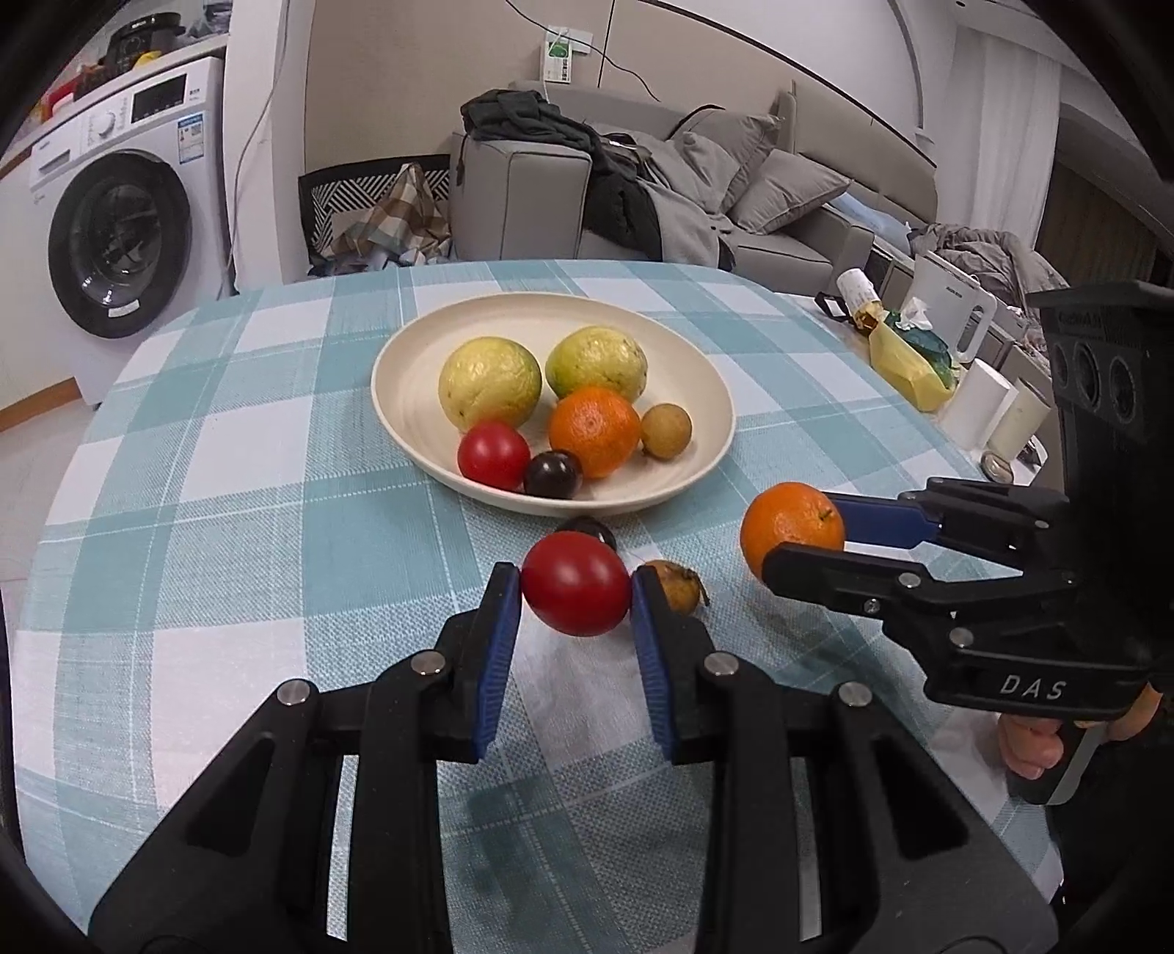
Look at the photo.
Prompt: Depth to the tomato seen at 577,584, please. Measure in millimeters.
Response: 115

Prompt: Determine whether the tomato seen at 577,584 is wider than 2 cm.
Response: yep

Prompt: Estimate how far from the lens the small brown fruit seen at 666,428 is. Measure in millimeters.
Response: 214

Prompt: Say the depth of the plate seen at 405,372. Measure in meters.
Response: 0.243

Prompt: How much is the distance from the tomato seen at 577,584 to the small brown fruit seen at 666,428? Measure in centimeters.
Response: 11.9

